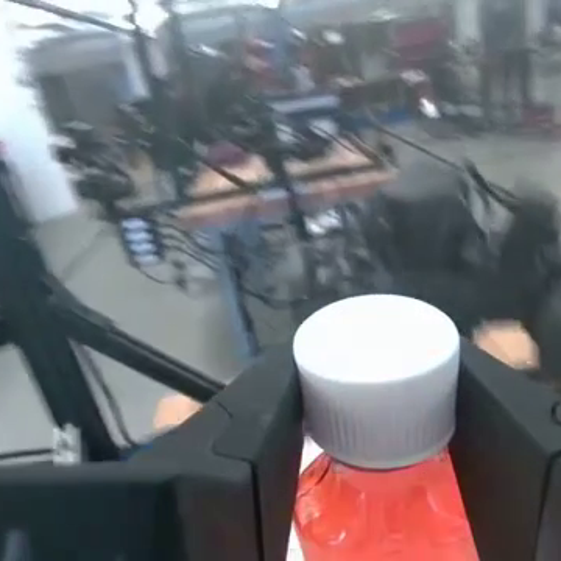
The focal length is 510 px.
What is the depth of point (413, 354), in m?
0.09
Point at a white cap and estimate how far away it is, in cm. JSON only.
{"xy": [377, 342], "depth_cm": 9.0}
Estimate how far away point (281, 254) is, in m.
2.27
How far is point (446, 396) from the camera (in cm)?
8.6
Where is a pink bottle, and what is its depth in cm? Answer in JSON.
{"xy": [377, 511], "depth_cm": 8.9}
